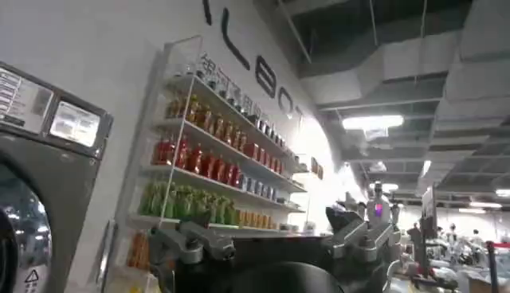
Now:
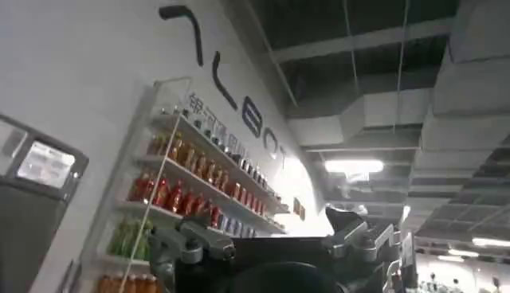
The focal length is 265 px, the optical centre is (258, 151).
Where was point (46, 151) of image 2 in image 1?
[73, 110]
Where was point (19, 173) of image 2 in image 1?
[51, 132]
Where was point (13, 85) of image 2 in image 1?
[29, 55]
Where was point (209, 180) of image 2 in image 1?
[228, 141]
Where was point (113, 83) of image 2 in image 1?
[124, 47]
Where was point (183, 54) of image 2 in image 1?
[191, 12]
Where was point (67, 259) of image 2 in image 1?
[104, 221]
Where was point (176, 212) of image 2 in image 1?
[199, 173]
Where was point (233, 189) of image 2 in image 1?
[251, 149]
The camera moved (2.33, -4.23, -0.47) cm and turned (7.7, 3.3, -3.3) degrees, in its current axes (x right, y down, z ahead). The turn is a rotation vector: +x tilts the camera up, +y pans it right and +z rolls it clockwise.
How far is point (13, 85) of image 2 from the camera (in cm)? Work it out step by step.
Match in image 1: (29, 55)
Lens distortion: small
Corrected for the turn = (29, 55) rotated by (-7.7, -3.3, 3.3) degrees = (17, 76)
Parallax in y = 76 - 85 = -9 px, too small to triangulate
Depth by eye: about 125.6 cm
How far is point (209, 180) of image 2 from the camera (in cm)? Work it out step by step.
Match in image 1: (228, 141)
Lens distortion: small
Corrected for the turn = (228, 141) rotated by (-7.7, -3.3, 3.3) degrees = (212, 175)
Parallax in y = 175 - 180 = -5 px, too small to triangulate
Depth by eye: about 216.3 cm
